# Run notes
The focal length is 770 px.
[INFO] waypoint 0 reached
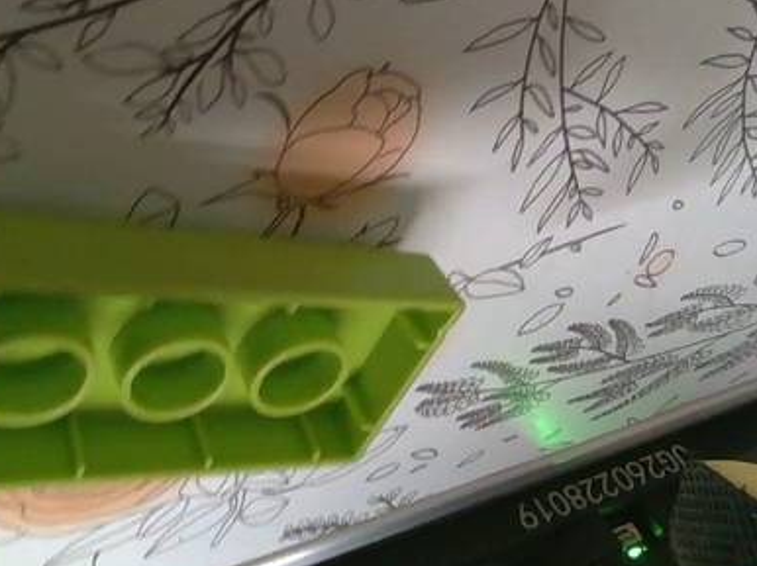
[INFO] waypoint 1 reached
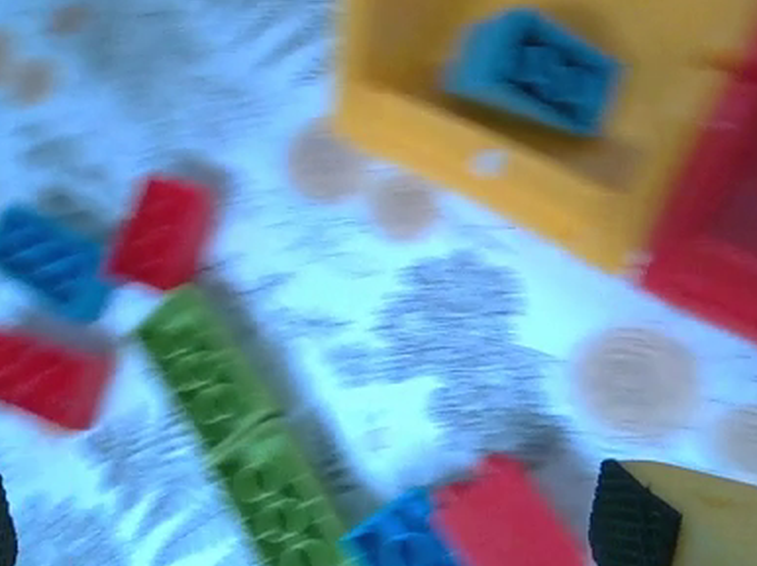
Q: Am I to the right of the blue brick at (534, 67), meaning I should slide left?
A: nope
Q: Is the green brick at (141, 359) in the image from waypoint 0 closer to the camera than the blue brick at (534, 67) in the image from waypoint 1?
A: yep
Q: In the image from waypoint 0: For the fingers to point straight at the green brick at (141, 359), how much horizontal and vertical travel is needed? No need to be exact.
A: 17 mm to the left, 23 mm up
